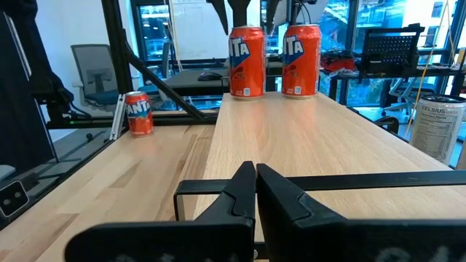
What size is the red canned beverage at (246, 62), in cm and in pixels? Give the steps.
Physical size ≈ 12.0 cm
Endpoints: (246, 26), (246, 98)
Size in the image = 98 - 26 = 72 px
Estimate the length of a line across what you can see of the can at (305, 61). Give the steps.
Physical size ≈ 6.0 cm
Endpoints: (283, 60), (319, 62)
Size in the image = √((319 - 283)² + (62 - 60)²) = 36 px
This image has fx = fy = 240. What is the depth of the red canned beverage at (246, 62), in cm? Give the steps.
Depth = focal length × physical size / size in the image = 240 × 12.0 / 72 = 40.0 cm
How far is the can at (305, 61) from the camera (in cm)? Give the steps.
Depth = focal length × physical size / size in the image = 240 × 6.0 / 36 = 40.0 cm
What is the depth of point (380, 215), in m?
0.138
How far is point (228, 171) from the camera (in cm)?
19.2
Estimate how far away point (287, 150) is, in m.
0.227
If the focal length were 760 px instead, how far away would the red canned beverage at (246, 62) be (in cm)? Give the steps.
Depth = focal length × physical size / size in the image = 760 × 12.0 / 72 = 126.7 cm
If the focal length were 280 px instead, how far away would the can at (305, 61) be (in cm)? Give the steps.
Depth = focal length × physical size / size in the image = 280 × 6.0 / 36 = 46.7 cm
